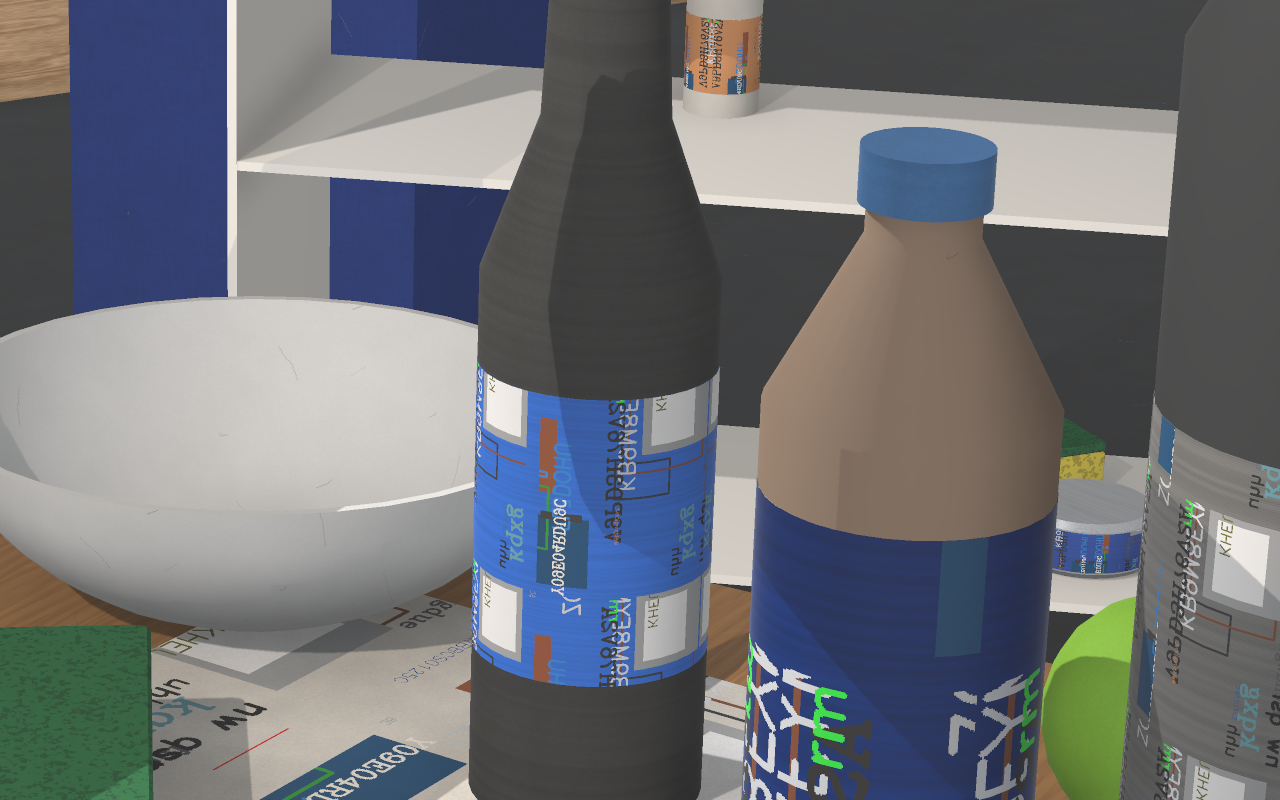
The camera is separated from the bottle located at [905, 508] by 79.4cm.
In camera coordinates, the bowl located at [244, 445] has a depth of 112.7cm.
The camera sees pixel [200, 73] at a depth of 315.8cm.
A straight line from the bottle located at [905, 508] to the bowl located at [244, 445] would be 37.7cm long.
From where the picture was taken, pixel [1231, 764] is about 76.4cm away.
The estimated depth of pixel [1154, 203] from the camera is 212.8cm.
